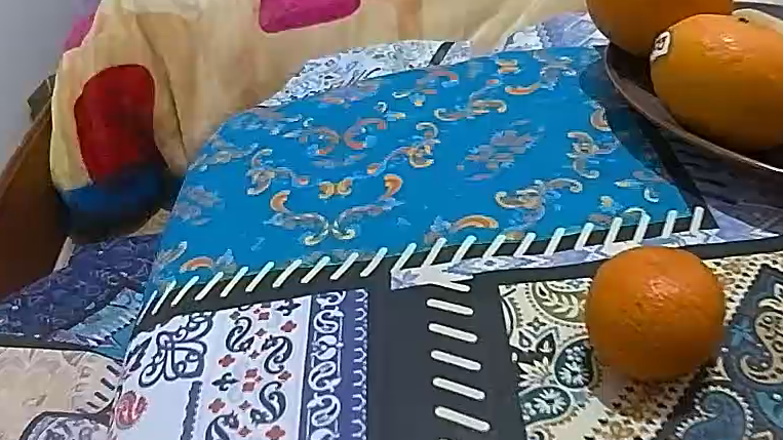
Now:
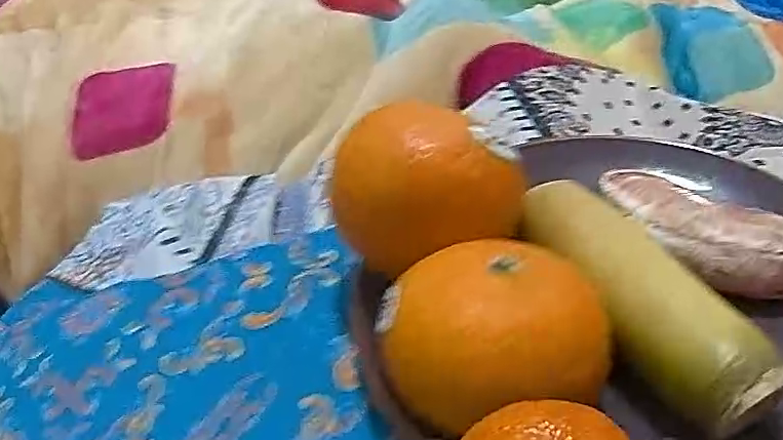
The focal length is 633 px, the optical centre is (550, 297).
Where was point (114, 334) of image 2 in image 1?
[381, 99]
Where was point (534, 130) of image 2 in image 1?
hidden
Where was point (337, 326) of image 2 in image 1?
[586, 95]
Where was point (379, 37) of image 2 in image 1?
out of view
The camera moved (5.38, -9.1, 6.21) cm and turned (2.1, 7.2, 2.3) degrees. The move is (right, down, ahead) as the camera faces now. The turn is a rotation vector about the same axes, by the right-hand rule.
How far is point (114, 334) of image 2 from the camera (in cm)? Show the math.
Same point in image 1: (381, 99)
Lens distortion: too large to triangulate
Estimated depth ≈ 20.2 cm
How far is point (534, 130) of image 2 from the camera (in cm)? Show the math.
Same point in image 1: hidden, so can't triangulate
Estimated depth ≈ 37.4 cm
